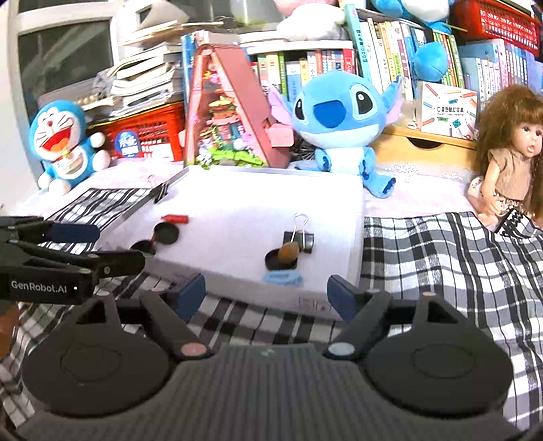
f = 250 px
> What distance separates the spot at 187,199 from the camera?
It's about 38.8 cm away.
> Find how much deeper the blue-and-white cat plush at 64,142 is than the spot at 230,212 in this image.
The blue-and-white cat plush at 64,142 sits 11.4 cm further back.
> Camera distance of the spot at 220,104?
Maybe 38.9 cm.
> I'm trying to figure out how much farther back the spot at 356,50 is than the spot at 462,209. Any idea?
Estimated 6.4 cm.
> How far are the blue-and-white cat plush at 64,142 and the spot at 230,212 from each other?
Close to 50.8 cm.
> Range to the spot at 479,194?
Somewhere near 30.4 cm.
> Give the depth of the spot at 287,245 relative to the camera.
The camera is 25.7 cm from the spot at 287,245.
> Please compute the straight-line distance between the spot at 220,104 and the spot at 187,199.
Straight line: 16.8 cm.
